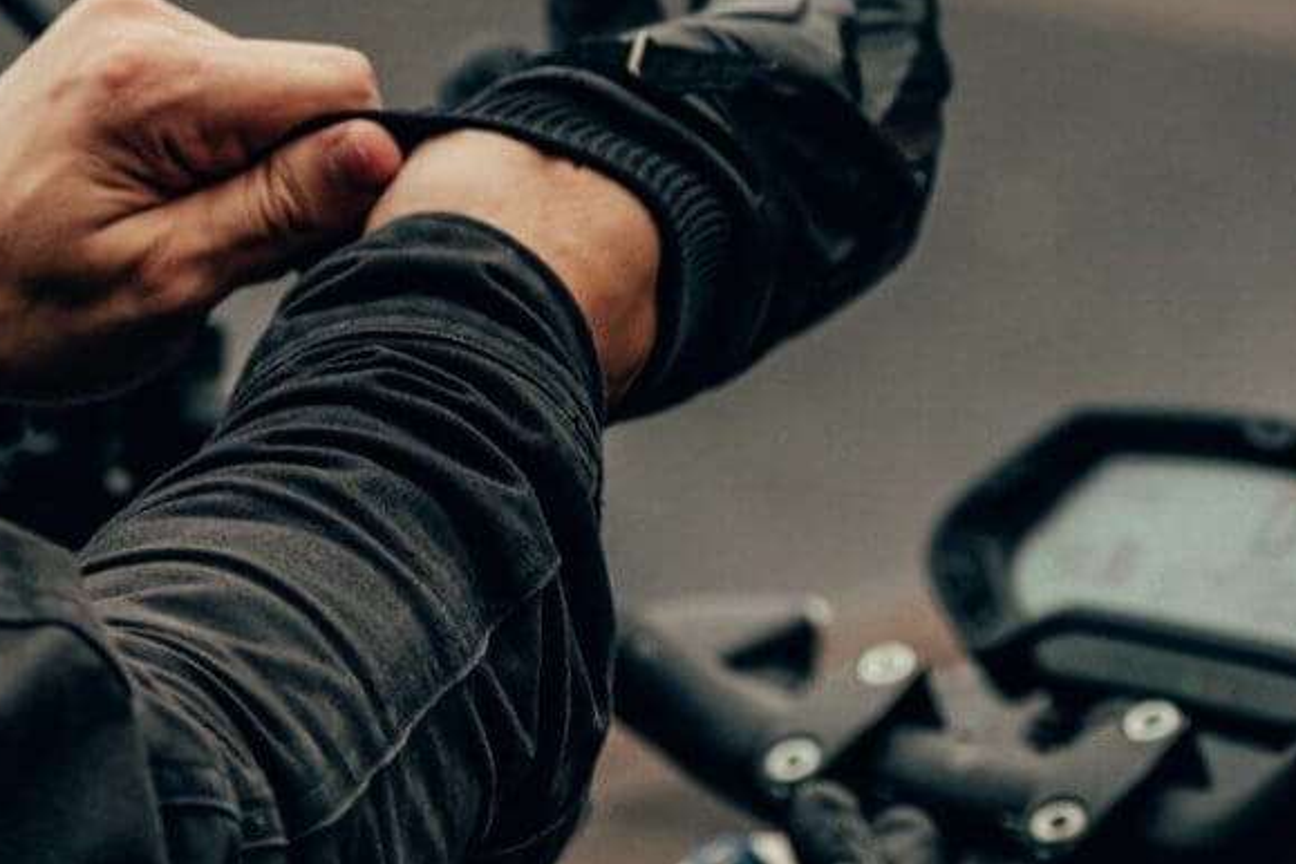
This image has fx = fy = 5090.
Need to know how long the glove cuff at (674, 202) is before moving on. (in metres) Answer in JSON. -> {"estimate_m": 0.11}
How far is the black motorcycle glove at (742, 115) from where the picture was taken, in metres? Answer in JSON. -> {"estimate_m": 1.60}
